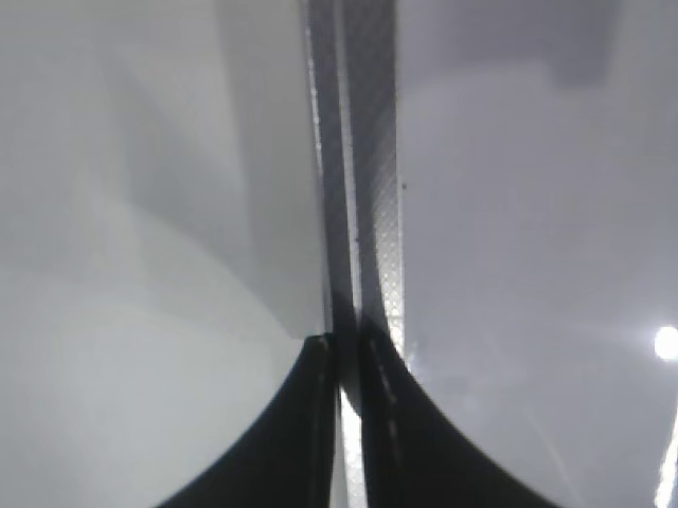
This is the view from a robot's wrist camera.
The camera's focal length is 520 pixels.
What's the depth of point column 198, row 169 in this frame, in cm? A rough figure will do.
Its depth is about 12 centimetres.
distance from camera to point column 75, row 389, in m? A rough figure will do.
It's 0.14 metres away.
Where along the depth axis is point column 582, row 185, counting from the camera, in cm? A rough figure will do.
About 13 centimetres from the camera.
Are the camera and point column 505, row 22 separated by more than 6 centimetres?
Yes.
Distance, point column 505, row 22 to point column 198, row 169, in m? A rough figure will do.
approx 0.08 metres
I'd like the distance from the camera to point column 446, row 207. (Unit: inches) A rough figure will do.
Somewhere near 5 inches.
